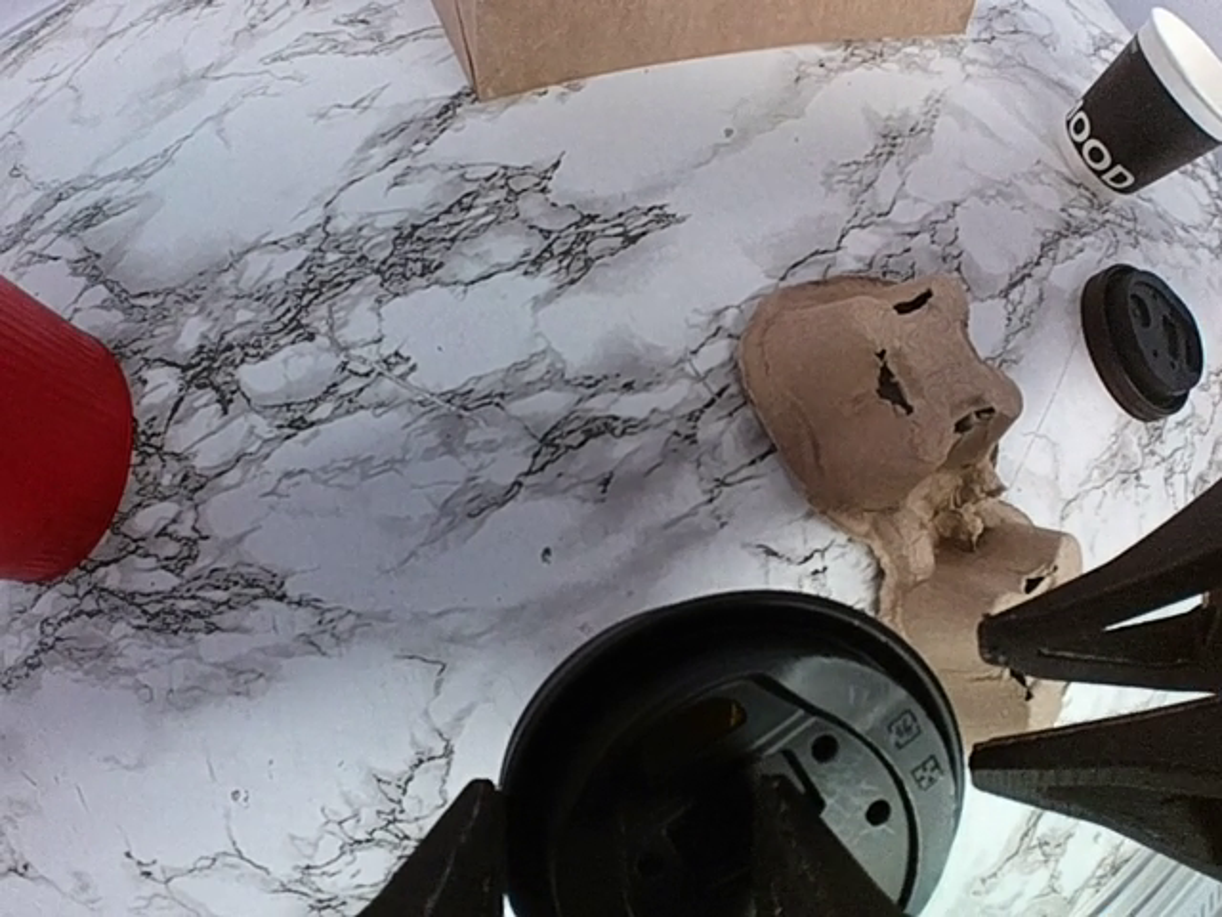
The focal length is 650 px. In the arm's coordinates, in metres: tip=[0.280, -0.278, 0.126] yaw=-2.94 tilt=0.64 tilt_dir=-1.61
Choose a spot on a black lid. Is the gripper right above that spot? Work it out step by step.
Black lid: at (1142, 335)
Spot straight below the gripper: (628, 806)
Error right in the image ≈ 0.288 m
Error up in the image ≈ 0.146 m
Image right, in the arm's axes = (cos(yaw), sin(yaw)) = (cos(-2.94), sin(-2.94)) = (-0.980, -0.200)
Image up, in the arm's axes = (-sin(yaw), cos(yaw)) = (0.200, -0.980)
Move = error right · image right + error up · image up = 0.288 · (-0.980, -0.200) + 0.146 · (0.200, -0.980) = (-0.253, -0.201) m
Goal = tip + move = (0.280, -0.278) + (-0.253, -0.201) = (0.027, -0.479) m
Length of the move = √((-0.253)² + (-0.201)²) = 0.323 m
Lined up (within 0.02 m)? 0.323 ≥ 0.02, so no
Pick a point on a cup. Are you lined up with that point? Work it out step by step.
Cup: at (1131, 128)
Spot straight below the gripper: (628, 806)
Error right in the image ≈ 0.303 m
Error up in the image ≈ 0.265 m
Image right, in the arm's axes = (cos(yaw), sin(yaw)) = (cos(-2.94), sin(-2.94)) = (-0.980, -0.200)
Image up, in the arm's axes = (-sin(yaw), cos(yaw)) = (0.200, -0.980)
Move = error right · image right + error up · image up = 0.303 · (-0.980, -0.200) + 0.265 · (0.200, -0.980) = (-0.244, -0.320) m
Goal = tip + move = (0.280, -0.278) + (-0.244, -0.320) = (0.036, -0.598) m
Length of the move = √((-0.244)² + (-0.320)²) = 0.402 m
Lined up (within 0.02 m)? 0.402 ≥ 0.02, so no
